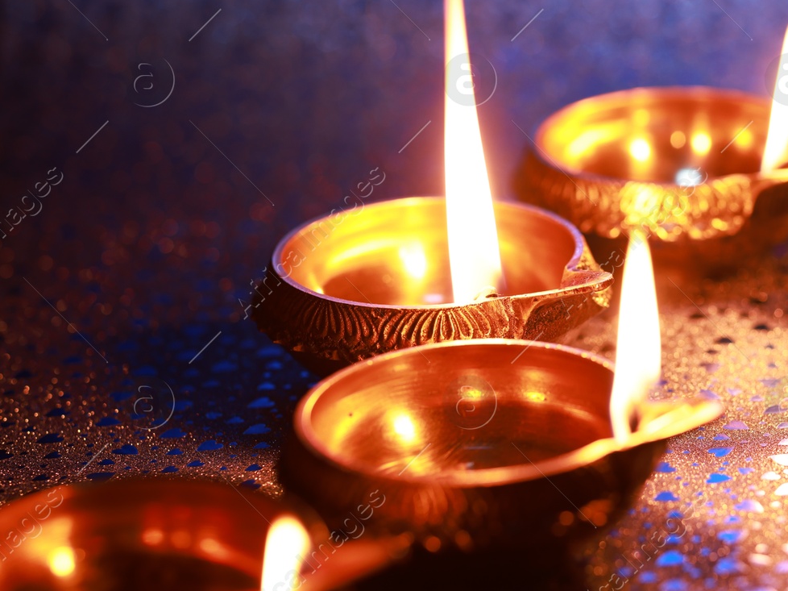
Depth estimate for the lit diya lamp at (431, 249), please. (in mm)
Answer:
381 millimeters
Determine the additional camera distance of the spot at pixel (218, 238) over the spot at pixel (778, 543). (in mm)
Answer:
100 millimeters
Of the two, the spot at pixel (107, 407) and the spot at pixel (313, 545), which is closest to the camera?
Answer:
the spot at pixel (313, 545)
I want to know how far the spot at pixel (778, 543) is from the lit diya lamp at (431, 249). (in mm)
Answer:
99 millimeters
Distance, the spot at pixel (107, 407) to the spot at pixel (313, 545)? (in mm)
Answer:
72 millimeters
